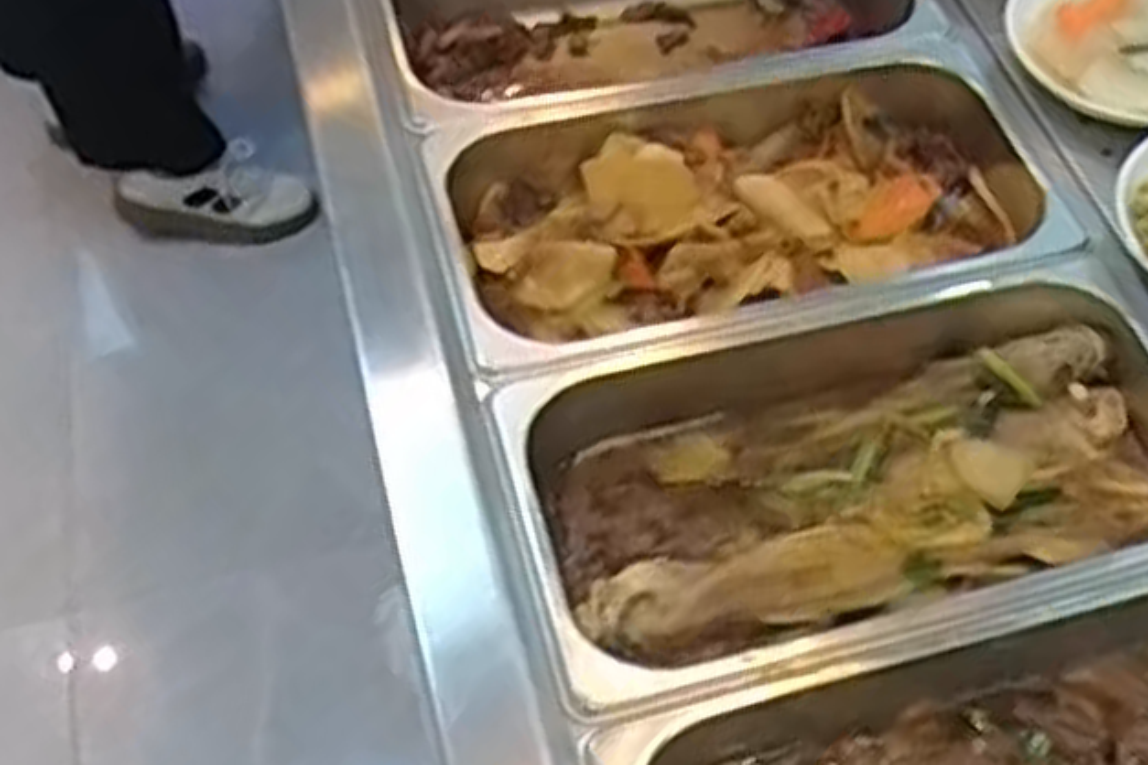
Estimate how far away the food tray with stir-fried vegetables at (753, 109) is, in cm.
75.9
